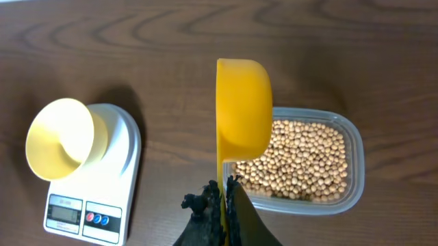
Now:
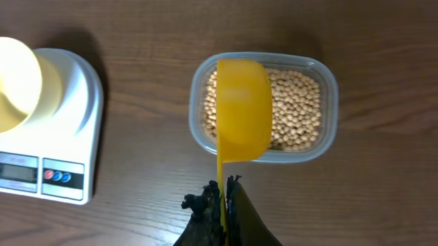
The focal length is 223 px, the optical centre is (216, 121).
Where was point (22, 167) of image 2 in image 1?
[69, 209]
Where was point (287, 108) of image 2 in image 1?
[313, 159]
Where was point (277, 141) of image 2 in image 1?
[305, 192]
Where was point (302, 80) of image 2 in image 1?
[326, 132]
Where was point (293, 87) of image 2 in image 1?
[318, 138]
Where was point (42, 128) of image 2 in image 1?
[89, 174]
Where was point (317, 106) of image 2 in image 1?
[343, 156]
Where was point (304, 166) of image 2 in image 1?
[335, 216]
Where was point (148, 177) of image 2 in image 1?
[179, 222]
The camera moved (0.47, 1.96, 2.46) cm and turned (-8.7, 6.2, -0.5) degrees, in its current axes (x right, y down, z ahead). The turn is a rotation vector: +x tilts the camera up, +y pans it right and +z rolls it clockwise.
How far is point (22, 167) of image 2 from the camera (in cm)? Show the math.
In image 1: (69, 209)
Lens distortion: small
With the camera's turn undone = (69, 209) rotated by (8.7, -6.2, 0.5) degrees = (39, 176)
Shift in x = 39 - 22 = 17 px
Pixels from centre = 39 - 216 = -177 px
Depth = (focal length * move right - pixels from centre * move ahead) / shift = (223 * 0.47 - (-177) * 2.46) / 17 = (104.81 - (-435.42)) / 17 = 540.23 / 17 = 31.8 cm
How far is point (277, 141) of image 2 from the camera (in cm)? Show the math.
In image 1: (305, 192)
Lens distortion: small
With the camera's turn undone = (305, 192) rotated by (8.7, -6.2, 0.5) degrees = (275, 155)
Shift in y = 155 - 141 = 14 px
Pixels from centre = 155 - 121 = 34 px
Depth = (focal length * move down - pixels from centre * move ahead) / shift = (223 * 1.96 - 34 * 2.46) / 14 = (437.08 - 83.64) / 14 = 353.44 / 14 = 25.2 cm
